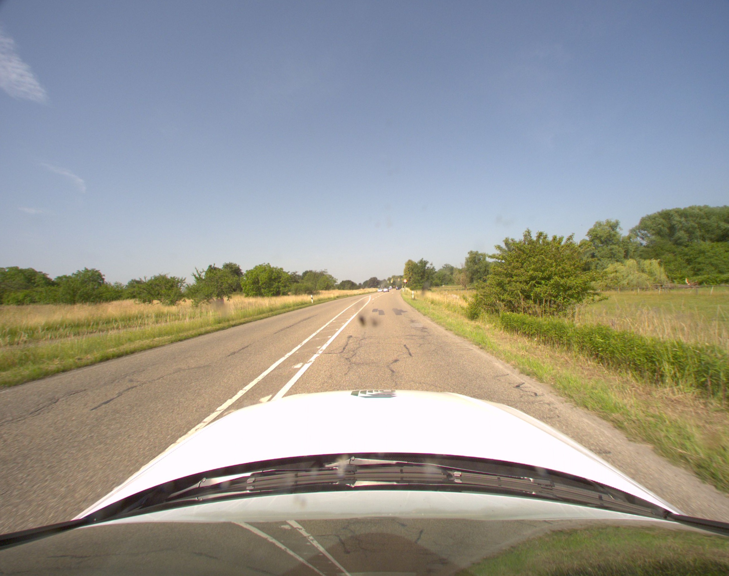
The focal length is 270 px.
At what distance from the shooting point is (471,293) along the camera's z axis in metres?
14.1

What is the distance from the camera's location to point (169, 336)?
8904 millimetres

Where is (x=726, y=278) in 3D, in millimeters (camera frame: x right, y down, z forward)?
(60965, -1356, 46647)

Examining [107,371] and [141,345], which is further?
[141,345]

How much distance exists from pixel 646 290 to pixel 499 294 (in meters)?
49.3

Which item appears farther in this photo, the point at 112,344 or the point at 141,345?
the point at 112,344

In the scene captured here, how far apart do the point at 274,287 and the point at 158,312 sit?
3495cm

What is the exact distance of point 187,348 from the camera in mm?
7329

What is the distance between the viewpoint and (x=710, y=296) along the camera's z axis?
31934 mm

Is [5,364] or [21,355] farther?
[21,355]

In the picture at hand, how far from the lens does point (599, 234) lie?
252ft

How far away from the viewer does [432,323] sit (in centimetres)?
1157

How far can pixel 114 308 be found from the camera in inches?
664

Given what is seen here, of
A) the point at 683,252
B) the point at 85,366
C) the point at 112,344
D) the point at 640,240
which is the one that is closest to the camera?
the point at 85,366

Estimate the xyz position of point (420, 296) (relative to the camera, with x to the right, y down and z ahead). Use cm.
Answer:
(642, 128, 3410)

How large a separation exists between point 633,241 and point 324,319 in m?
93.7

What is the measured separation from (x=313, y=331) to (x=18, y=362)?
705 centimetres

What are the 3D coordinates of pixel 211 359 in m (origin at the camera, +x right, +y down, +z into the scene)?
(-3.50, 1.61, 6.05)

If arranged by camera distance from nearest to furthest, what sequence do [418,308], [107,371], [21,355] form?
[107,371] < [21,355] < [418,308]

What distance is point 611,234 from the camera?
75.6 meters

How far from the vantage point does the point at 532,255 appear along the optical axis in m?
10.5

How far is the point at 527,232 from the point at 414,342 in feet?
22.0

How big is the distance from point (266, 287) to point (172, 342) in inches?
1908
